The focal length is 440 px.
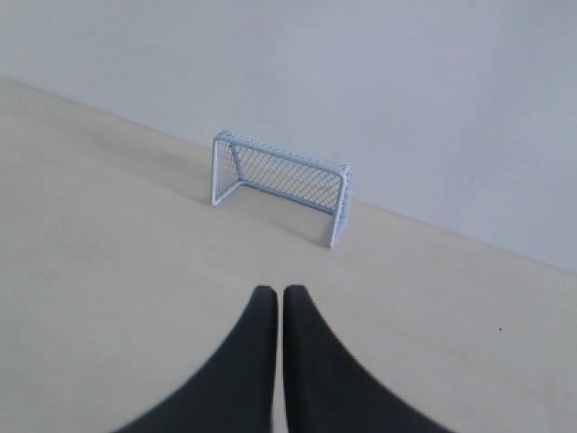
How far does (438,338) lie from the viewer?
0.518m

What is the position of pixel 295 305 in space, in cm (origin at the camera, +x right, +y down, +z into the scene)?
(0.2, 2.5, 10.2)

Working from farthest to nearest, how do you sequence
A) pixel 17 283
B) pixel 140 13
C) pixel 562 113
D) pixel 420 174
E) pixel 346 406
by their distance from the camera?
1. pixel 140 13
2. pixel 420 174
3. pixel 562 113
4. pixel 17 283
5. pixel 346 406

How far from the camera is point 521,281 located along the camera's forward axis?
625 mm

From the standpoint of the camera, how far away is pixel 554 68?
21.63 inches

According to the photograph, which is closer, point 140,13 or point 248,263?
point 248,263

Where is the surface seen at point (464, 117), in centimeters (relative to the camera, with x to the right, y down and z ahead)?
(24.7, -11.2, 62.2)

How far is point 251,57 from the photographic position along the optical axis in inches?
28.79

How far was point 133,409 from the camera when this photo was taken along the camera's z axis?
0.408m

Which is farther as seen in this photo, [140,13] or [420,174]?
[140,13]

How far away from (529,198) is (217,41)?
1.773 ft

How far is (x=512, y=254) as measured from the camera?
67.7 cm

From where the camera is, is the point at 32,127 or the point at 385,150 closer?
the point at 385,150

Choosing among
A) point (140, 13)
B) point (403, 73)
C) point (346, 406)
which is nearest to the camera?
point (346, 406)

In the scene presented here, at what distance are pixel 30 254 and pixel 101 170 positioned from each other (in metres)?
0.227

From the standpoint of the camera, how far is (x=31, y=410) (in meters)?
0.394

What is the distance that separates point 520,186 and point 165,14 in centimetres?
63.1

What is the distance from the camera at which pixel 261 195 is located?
74.9 cm

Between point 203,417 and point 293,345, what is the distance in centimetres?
3.0

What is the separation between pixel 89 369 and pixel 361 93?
505 mm

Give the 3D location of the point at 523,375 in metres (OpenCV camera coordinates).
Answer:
(0.256, 0.192, 0.487)

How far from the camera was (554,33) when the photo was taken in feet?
1.753

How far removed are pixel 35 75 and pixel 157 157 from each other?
41.2 cm
